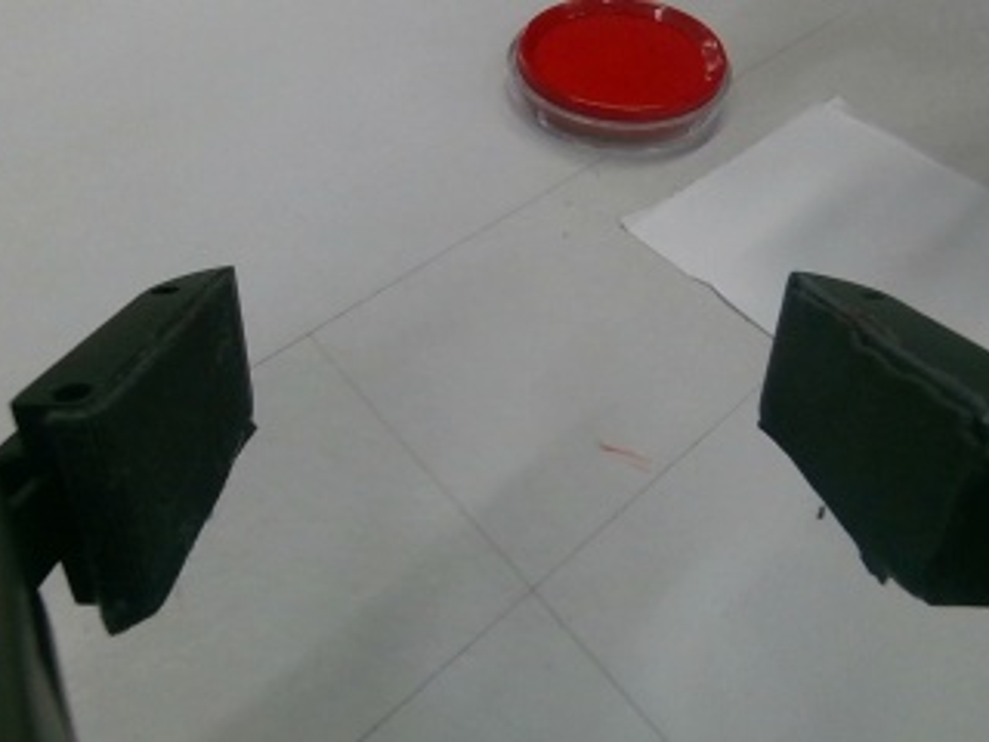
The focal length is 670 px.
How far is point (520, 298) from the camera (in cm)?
19.7
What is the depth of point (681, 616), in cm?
14.6
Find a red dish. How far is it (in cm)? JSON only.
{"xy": [619, 72], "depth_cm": 23.8}
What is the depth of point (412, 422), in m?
0.173
